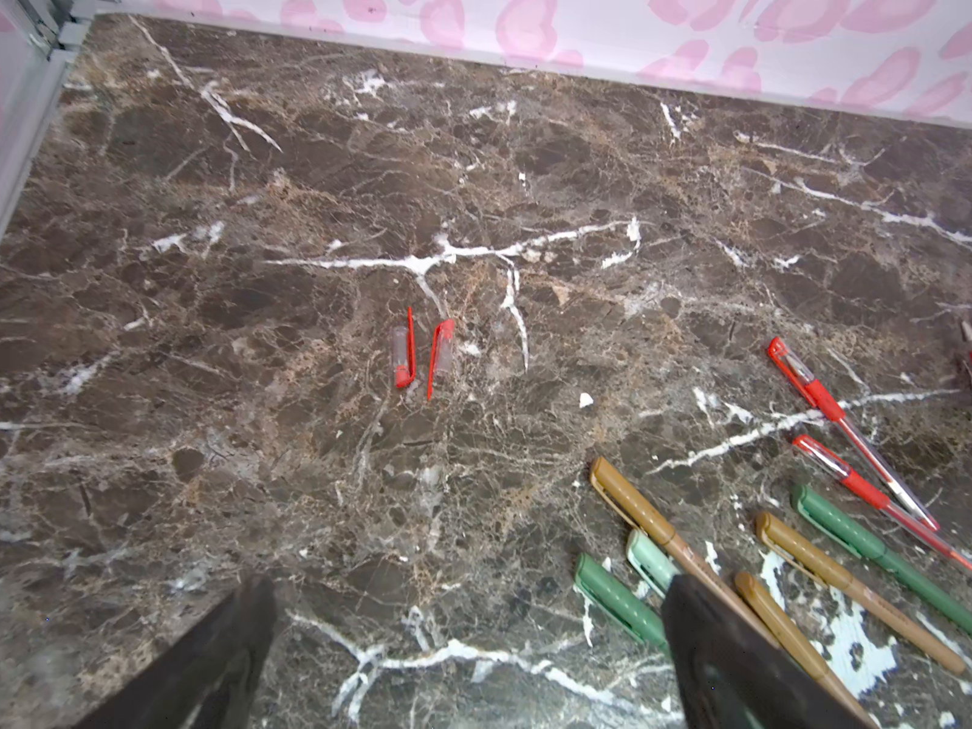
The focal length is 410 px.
What's the lateral misalignment of the red pen at 789,362 relative to the jaws? Answer in inches.

9.2 right

How far are the fingers' ends from the green pen at 854,537? Answer in inches.

11.6

Give me the depth of the red pen at 789,362. Answer in inches.

11.7

